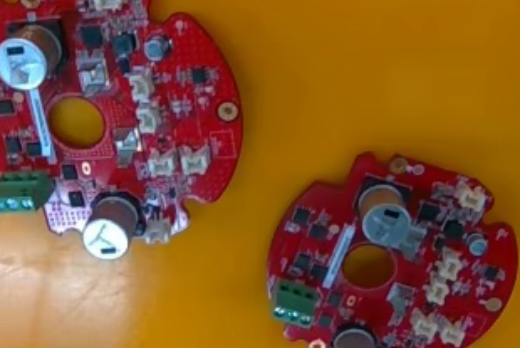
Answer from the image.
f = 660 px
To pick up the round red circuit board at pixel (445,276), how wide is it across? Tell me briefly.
9.1 centimeters or so.

